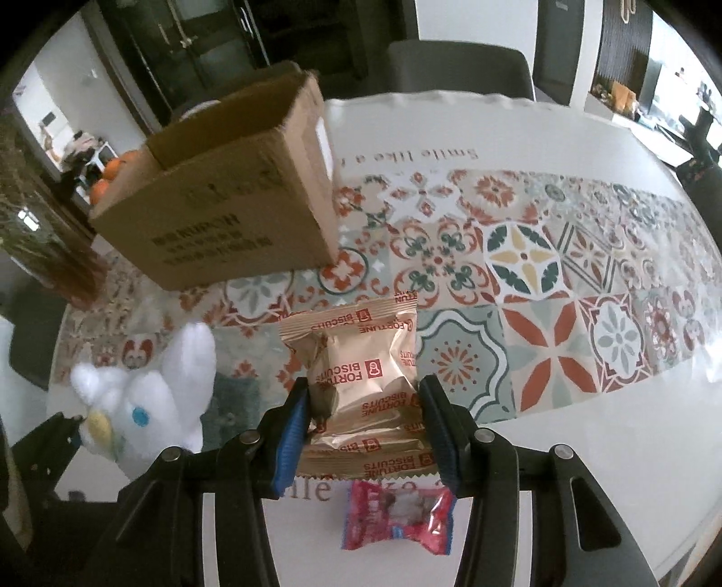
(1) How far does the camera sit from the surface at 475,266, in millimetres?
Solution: 247 mm
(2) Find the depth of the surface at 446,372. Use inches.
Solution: 8.3 in
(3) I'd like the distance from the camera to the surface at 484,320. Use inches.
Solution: 8.8 in
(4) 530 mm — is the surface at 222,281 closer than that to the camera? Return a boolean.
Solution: True
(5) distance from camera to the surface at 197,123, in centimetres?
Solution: 22.1 cm
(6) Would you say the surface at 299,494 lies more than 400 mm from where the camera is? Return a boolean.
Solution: False
